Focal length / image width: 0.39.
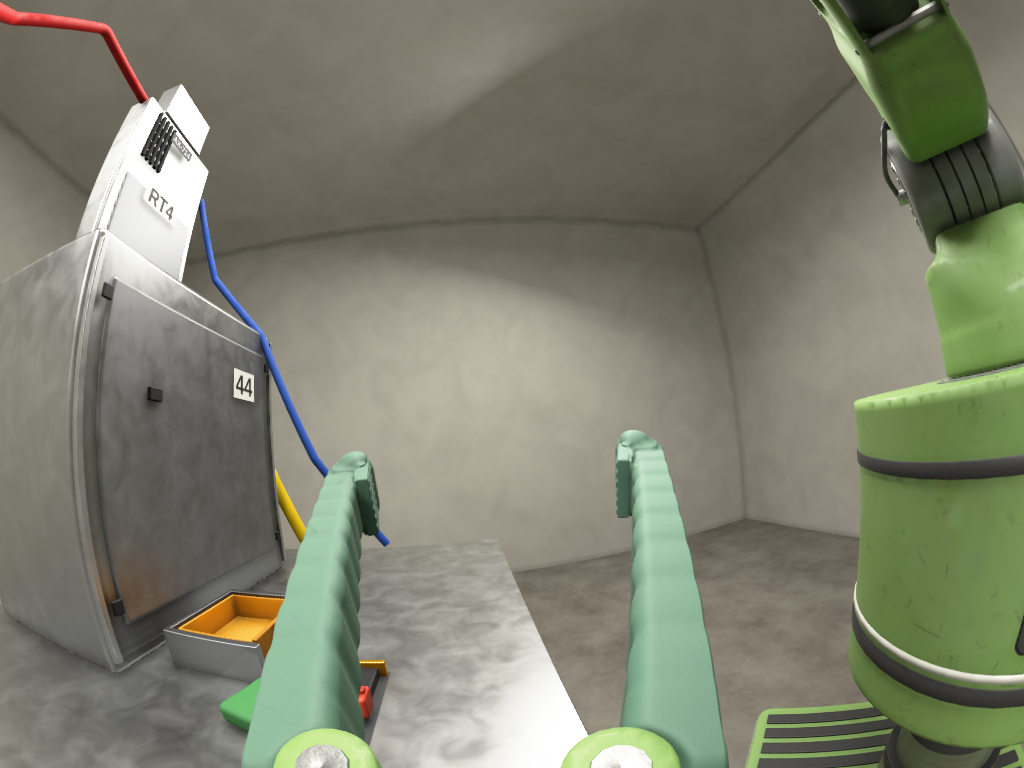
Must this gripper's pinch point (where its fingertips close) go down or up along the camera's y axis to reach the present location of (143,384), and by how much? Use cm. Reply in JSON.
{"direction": "up", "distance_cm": 5.3}

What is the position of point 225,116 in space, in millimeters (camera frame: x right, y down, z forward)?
(-1805, -1686, 1608)

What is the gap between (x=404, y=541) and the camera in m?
3.008

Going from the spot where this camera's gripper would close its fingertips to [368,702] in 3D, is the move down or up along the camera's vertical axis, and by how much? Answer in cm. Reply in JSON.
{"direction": "down", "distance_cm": 25.9}

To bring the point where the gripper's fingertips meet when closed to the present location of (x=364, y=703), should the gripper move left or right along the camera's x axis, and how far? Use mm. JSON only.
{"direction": "left", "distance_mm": 131}

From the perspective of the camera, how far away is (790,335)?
276.8 cm

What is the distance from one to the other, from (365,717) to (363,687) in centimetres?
3.3

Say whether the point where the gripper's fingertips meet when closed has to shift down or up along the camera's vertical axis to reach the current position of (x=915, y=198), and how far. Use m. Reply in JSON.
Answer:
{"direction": "up", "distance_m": 0.204}

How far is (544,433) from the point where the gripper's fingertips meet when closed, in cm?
311.2

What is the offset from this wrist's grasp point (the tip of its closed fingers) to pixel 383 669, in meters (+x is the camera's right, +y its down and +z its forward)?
(-0.141, 0.281, 0.134)

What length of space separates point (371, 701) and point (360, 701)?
2.6 centimetres

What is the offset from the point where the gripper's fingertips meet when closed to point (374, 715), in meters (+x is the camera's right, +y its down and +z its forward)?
(-0.128, 0.280, 0.054)

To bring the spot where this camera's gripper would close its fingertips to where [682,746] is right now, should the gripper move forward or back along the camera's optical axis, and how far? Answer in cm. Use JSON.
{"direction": "back", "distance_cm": 18.7}

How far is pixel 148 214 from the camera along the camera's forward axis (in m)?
0.551

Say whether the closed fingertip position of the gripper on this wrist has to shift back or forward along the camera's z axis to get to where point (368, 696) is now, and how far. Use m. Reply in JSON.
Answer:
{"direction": "forward", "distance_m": 0.059}

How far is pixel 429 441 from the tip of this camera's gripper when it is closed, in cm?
304.6

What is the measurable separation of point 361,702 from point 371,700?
0.025m

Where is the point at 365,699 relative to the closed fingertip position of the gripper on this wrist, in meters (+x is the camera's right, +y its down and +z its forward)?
(-0.131, 0.250, 0.049)

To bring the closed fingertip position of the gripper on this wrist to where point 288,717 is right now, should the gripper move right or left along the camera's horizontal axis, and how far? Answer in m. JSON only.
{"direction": "left", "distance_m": 0.032}

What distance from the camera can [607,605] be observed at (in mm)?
2168
